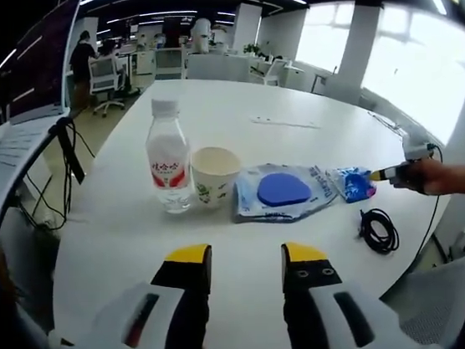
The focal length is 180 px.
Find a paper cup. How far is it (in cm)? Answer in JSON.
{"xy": [215, 175], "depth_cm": 22.6}
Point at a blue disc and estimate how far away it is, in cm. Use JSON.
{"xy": [282, 192], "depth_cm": 31.9}
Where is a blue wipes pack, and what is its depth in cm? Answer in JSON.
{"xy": [354, 183], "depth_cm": 37.4}
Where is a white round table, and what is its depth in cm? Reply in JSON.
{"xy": [250, 237], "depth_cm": 25.1}
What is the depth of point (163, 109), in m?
0.165
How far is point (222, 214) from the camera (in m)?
0.275
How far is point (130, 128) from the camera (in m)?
0.428
